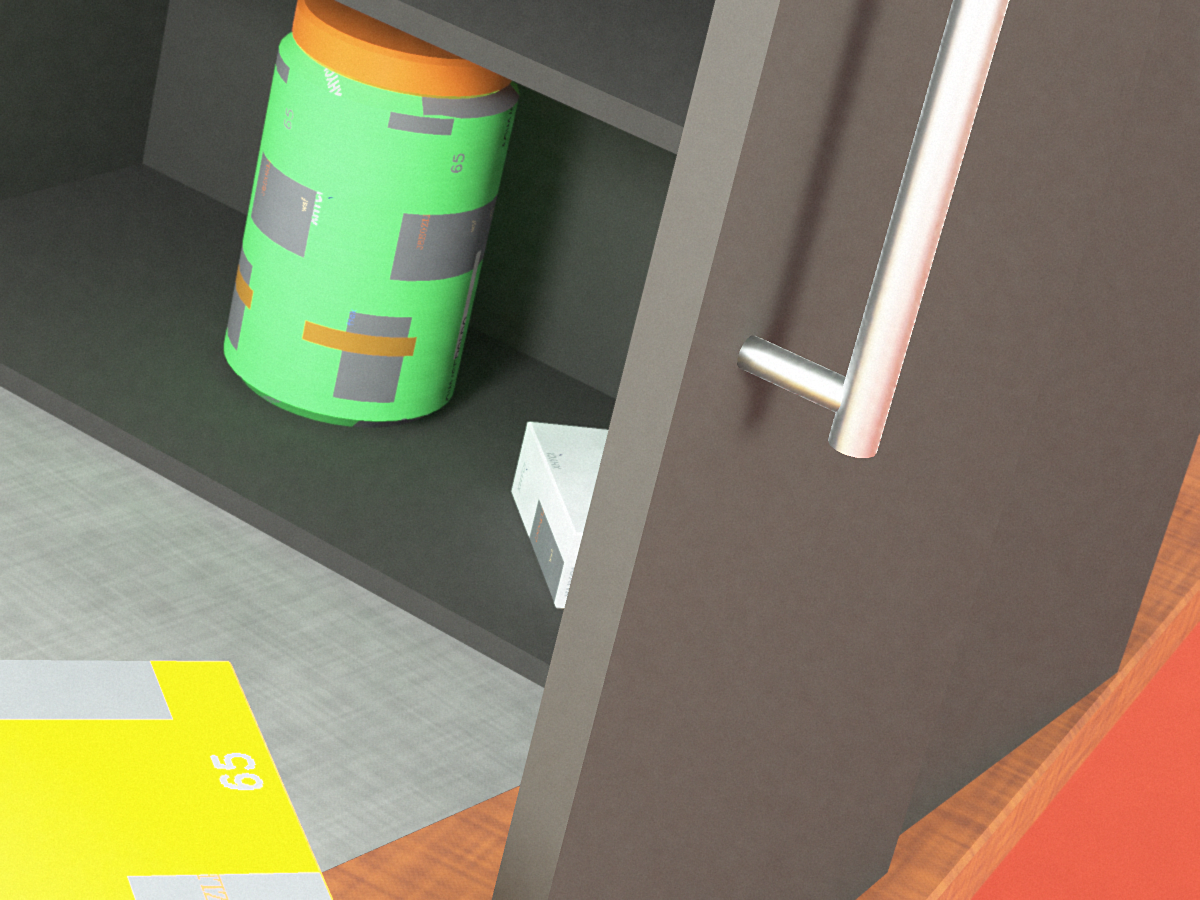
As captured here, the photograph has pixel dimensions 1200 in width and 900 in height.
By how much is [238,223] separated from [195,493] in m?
0.227

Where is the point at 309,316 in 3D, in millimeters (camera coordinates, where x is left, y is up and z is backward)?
(104, 48, -1092)

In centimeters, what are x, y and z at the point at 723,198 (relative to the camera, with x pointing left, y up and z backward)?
(-2.5, 5.2, -62.8)

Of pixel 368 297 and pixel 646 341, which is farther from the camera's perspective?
pixel 368 297

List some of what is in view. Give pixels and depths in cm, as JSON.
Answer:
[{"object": "jar", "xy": [366, 220], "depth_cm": 107.4}]

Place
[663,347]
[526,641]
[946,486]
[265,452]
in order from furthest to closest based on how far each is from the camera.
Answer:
[265,452], [526,641], [946,486], [663,347]

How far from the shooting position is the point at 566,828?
0.695m

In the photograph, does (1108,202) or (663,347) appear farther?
(1108,202)

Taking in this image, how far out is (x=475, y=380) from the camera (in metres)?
1.176

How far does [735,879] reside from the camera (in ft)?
2.672

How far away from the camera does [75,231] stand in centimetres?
121.8

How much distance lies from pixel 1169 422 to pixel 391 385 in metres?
0.281

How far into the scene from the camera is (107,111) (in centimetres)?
126.1

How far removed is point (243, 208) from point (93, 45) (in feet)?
0.302

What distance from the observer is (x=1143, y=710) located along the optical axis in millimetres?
2786

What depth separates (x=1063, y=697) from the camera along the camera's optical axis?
1.053m

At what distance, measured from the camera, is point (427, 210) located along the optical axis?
1.077 m

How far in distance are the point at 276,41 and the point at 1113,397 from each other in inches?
17.03
